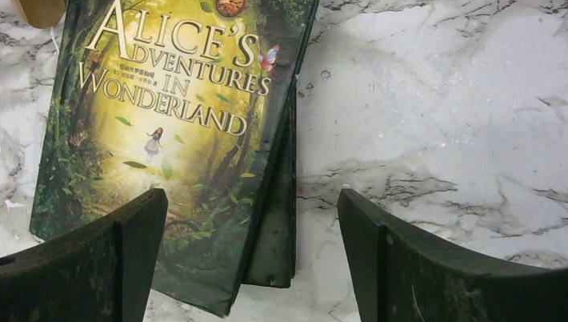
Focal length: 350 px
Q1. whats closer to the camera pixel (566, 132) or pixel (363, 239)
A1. pixel (363, 239)

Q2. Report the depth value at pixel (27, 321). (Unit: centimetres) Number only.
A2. 6.0

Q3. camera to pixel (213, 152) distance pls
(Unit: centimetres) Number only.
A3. 19.5

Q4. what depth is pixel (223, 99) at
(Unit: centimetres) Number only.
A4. 19.1

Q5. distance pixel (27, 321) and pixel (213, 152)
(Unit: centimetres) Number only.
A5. 13.9

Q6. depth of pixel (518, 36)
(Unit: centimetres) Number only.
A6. 19.2

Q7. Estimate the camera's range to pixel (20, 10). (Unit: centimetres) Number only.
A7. 21.3

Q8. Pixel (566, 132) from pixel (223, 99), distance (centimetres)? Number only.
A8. 18.7

